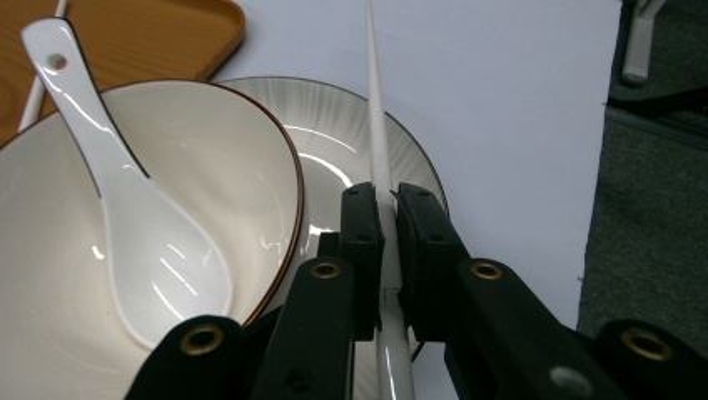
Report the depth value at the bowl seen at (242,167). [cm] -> 15.1
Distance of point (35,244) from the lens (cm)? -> 13.2
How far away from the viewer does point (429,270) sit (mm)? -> 77
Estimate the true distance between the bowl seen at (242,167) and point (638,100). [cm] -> 118.9
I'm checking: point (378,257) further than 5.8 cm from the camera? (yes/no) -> Yes.
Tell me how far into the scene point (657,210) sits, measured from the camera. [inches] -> 34.4
